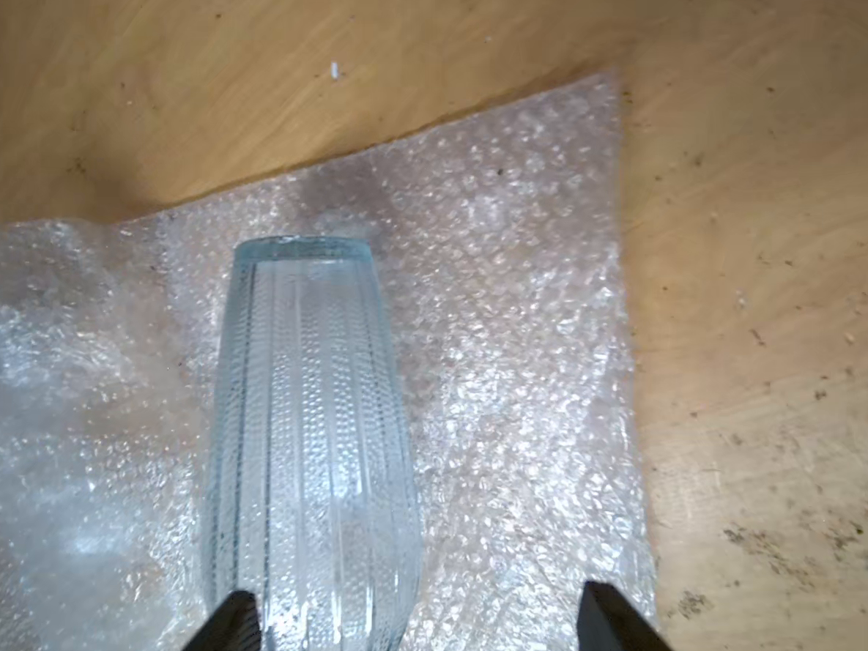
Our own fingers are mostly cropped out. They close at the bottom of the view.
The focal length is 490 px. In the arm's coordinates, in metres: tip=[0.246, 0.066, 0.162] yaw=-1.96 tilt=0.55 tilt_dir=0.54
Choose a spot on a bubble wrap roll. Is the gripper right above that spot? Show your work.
Bubble wrap roll: at (462, 203)
Where the gripper would land: (554, 406)
Error right in the image: about -0.048 m
Error up in the image: about 0.090 m
Image right, in the arm's axes = (cos(yaw), sin(yaw)) = (cos(-1.96), sin(-1.96)) = (-0.379, -0.925)
Image up, in the arm's axes = (-sin(yaw), cos(yaw)) = (0.925, -0.379)
Move = error right * image right + error up * image up = -0.048 * (-0.379, -0.925) + 0.090 * (0.925, -0.379) = (0.101, 0.010) m
Target = tip + move = (0.246, 0.066) + (0.101, 0.010) = (0.347, 0.076) m
Length of the move = sqrt(0.101^2 + 0.010^2) = 0.101 m
Lined up (within 0.02 m)? 0.101 >= 0.02, so no
